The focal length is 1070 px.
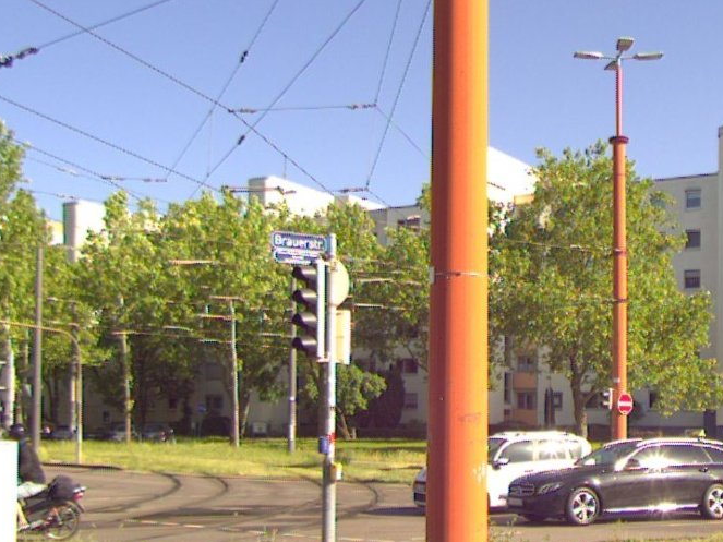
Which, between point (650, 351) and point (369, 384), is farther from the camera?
point (369, 384)

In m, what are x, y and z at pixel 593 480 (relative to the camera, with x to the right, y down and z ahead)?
(4.13, 3.55, 18.49)

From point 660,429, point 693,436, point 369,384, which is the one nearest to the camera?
point 693,436

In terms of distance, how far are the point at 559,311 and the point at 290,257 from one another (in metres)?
38.7

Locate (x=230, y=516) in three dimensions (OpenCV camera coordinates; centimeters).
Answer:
(-231, 423, 1936)

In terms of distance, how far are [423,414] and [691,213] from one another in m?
71.5

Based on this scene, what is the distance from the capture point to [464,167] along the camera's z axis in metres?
7.75

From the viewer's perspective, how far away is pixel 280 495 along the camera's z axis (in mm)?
24996

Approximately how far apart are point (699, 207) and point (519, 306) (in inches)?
1165

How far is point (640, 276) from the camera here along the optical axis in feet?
175

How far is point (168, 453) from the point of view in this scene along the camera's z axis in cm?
4528

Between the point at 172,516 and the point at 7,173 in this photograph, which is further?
the point at 7,173

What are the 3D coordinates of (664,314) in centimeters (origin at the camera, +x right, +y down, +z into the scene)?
(1588, 210, 5473)

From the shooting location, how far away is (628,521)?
16.6 metres

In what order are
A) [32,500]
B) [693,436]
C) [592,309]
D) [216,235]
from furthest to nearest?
[693,436]
[216,235]
[592,309]
[32,500]

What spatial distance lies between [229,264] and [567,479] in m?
38.5

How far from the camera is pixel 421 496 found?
24.6 feet

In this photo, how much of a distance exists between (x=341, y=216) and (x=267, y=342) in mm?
16039

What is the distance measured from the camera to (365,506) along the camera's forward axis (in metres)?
21.8

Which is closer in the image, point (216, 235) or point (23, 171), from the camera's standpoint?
point (23, 171)

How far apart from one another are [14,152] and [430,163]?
145 ft

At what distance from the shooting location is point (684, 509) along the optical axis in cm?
1909

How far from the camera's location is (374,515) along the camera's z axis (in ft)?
63.6
